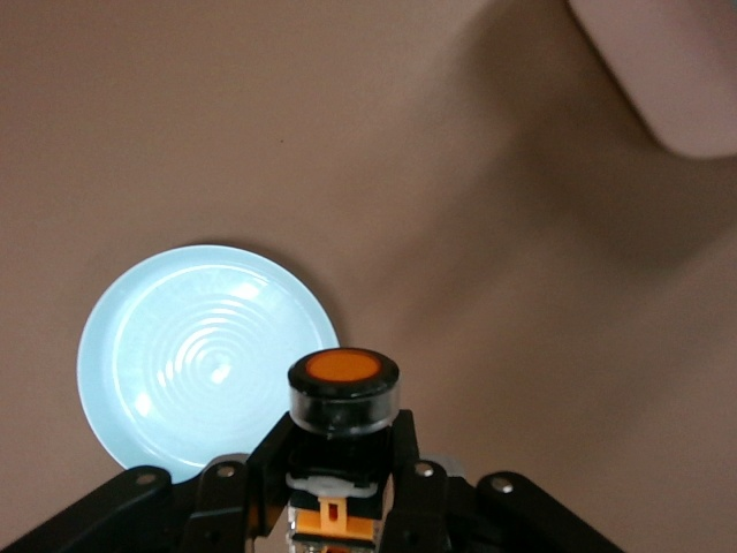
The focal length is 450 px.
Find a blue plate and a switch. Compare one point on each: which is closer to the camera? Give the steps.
Blue plate: pixel (174, 358), depth ≈ 32.2 cm
Switch: pixel (342, 386), depth ≈ 11.9 cm
Compare the depths: 11.9 < 32.2
Closer: switch
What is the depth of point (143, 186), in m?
0.317
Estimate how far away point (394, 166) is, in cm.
32.9
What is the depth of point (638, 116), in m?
0.339
